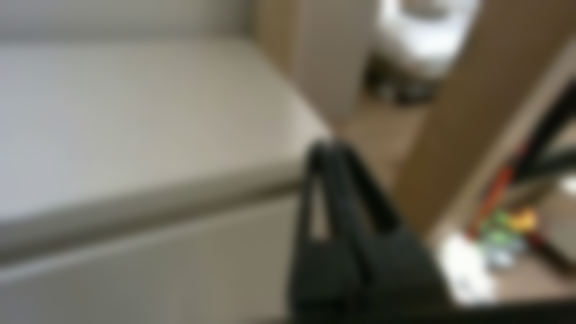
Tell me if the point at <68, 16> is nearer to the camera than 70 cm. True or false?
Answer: True.
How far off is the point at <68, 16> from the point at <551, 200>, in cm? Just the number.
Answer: 167
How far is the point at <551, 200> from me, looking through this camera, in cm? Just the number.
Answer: 123
